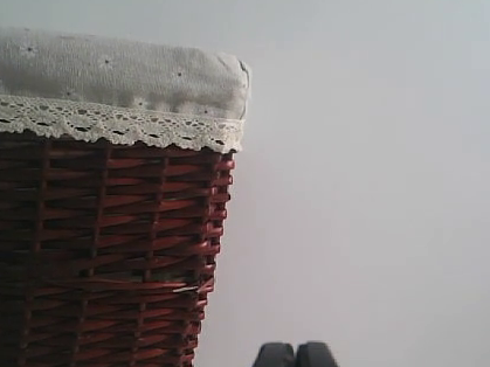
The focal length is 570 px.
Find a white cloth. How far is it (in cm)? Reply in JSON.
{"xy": [6, 80], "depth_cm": 37.9}
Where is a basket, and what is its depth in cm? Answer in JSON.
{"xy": [68, 249], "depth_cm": 41.6}
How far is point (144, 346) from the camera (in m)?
0.452
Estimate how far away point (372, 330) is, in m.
0.690
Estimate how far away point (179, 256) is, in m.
0.441
